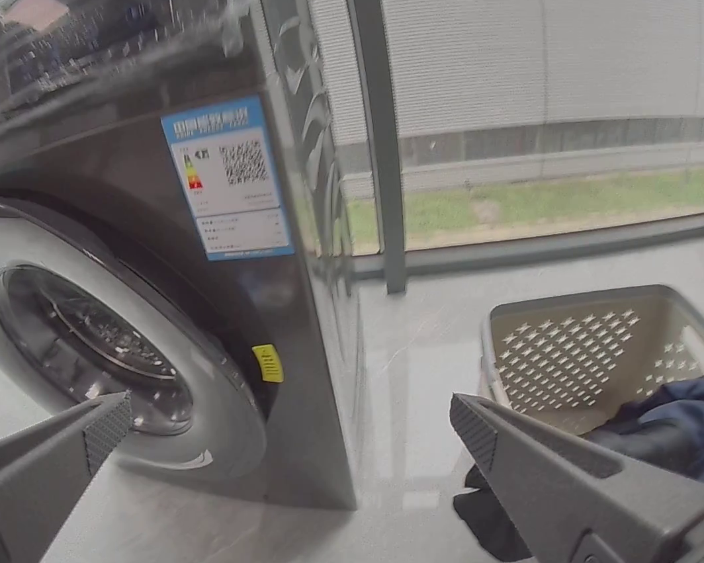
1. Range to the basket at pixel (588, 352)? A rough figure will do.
roughly 23 inches
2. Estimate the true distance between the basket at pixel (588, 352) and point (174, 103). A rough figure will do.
roughly 29 inches
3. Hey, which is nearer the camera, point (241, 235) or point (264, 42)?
point (264, 42)
